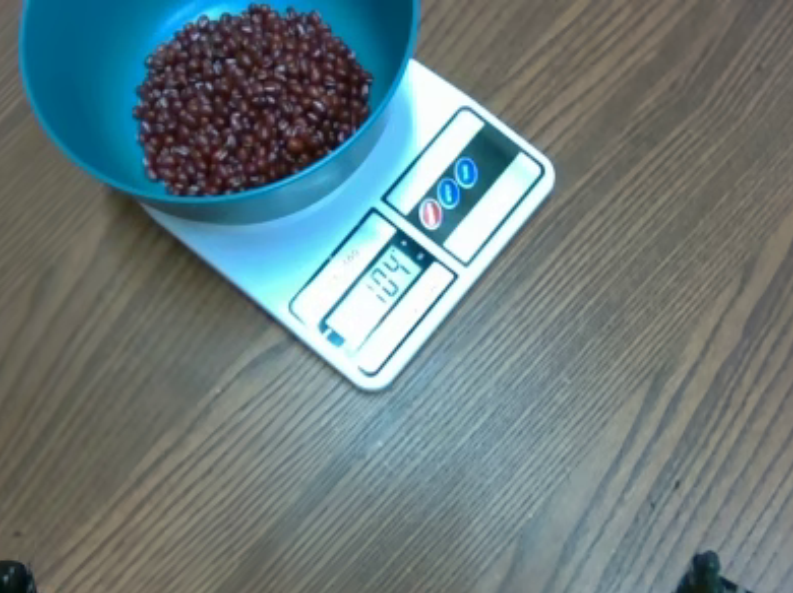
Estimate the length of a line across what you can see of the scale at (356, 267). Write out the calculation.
Actual size: about 15.0 cm
Opposite edges: (262, 306), (447, 84)
Apparent size = sqrt((447 - 262)^2 + (306 - 84)^2) = 289 px
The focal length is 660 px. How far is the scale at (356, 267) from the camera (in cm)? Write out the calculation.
Distance = focal length * actual size / apparent size = 660 * 15.0 / 289 = 34.3 cm
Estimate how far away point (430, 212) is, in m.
0.332
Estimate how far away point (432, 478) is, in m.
0.325
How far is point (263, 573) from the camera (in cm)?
32.2
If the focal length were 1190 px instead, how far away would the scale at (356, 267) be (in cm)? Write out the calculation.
Distance = focal length * actual size / apparent size = 1190 * 15.0 / 289 = 61.8 cm
